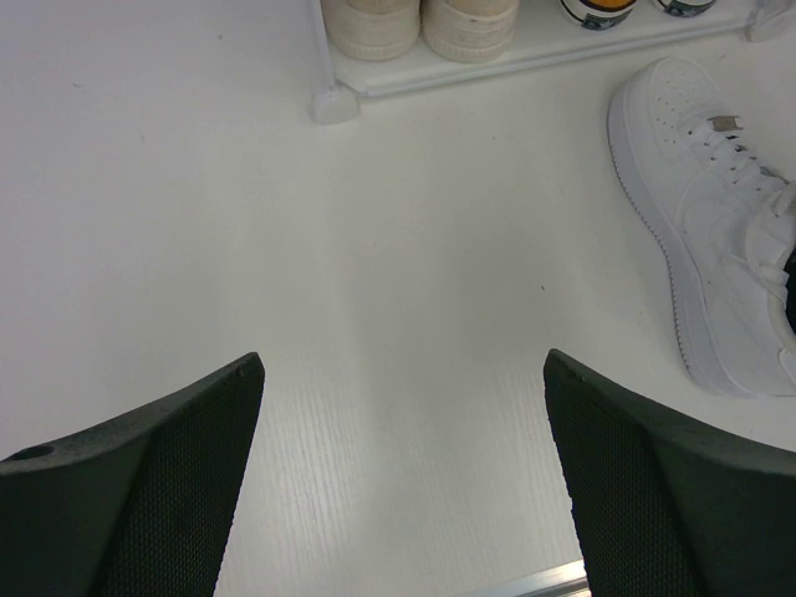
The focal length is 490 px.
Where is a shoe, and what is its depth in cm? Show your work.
Pixel: (463, 30)
Edge pixels: (423, 31), (513, 31)
Apparent size = 513 - 423 = 90 px
Real size: about 7.4 cm
Distance = focal length * real size / apparent size = 490 * 7.4 / 90 = 40.3 cm
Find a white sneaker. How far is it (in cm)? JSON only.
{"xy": [714, 204], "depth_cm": 33.7}
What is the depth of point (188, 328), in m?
0.381
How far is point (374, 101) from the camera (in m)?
0.424
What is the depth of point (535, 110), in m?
0.428
